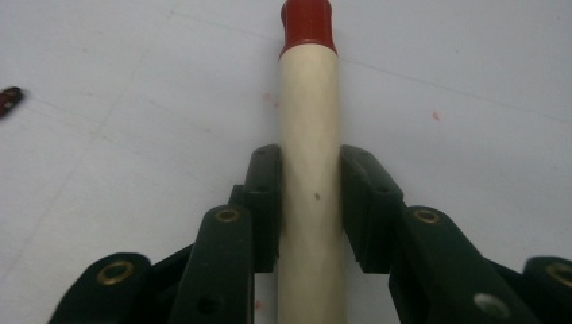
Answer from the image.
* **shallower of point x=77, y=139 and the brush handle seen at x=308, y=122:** the brush handle seen at x=308, y=122
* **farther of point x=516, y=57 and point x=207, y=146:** point x=516, y=57
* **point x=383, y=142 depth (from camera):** 5.0 in
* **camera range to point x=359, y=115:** 5.1 in
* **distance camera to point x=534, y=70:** 5.7 in
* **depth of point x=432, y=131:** 5.1 in
